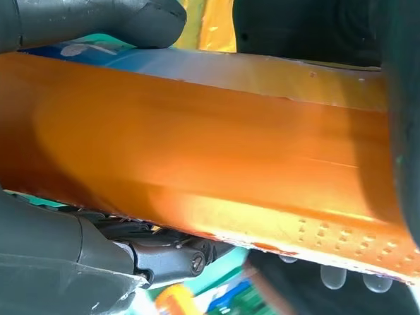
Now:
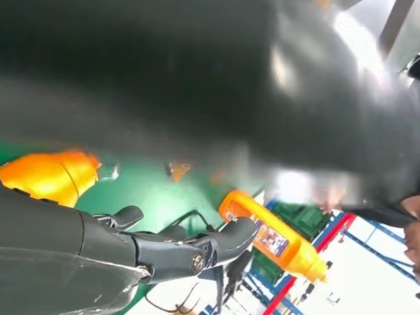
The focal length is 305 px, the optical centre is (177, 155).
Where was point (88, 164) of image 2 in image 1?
out of view
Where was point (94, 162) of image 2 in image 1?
out of view
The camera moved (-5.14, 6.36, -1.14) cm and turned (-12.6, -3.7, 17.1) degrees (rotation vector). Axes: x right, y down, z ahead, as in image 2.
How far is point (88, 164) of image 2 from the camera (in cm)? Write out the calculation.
Same point in image 1: out of view, so can't triangulate
Depth by eye ≈ 32.5 cm
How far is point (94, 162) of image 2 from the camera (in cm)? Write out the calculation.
Same point in image 1: out of view, so can't triangulate
Depth by eye ≈ 32.9 cm
